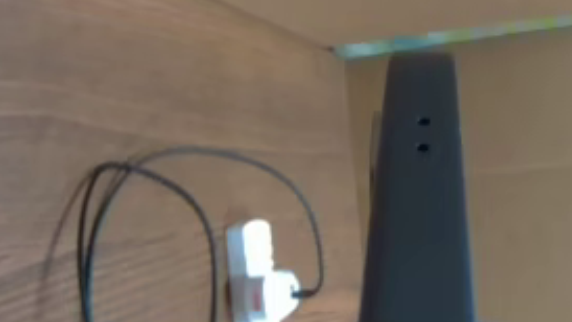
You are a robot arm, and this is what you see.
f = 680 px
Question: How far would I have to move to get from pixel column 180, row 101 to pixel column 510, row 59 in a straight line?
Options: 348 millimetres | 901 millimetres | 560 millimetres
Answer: 560 millimetres

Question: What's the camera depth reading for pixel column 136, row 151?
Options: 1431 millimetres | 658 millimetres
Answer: 658 millimetres

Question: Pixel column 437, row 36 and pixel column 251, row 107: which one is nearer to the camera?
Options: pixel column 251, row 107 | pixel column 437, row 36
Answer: pixel column 251, row 107

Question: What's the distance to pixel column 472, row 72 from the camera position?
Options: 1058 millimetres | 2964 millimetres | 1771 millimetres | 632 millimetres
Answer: 1058 millimetres

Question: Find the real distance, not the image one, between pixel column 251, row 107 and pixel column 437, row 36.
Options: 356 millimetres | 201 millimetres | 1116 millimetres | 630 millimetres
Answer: 356 millimetres

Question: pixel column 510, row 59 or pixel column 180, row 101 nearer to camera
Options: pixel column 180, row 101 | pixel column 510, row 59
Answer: pixel column 180, row 101

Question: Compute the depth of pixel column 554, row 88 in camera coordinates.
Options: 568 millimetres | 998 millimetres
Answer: 998 millimetres

